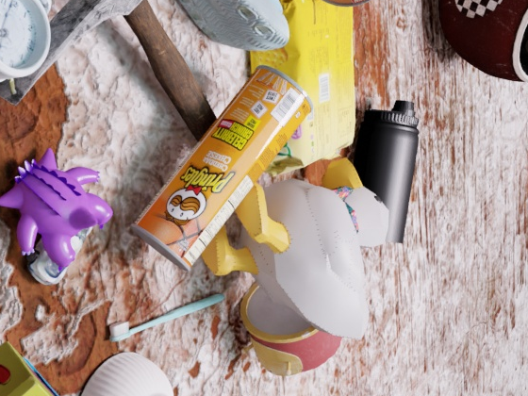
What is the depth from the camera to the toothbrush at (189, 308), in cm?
94.9
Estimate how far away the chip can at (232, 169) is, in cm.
89.2
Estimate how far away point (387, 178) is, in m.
1.181
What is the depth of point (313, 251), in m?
0.936
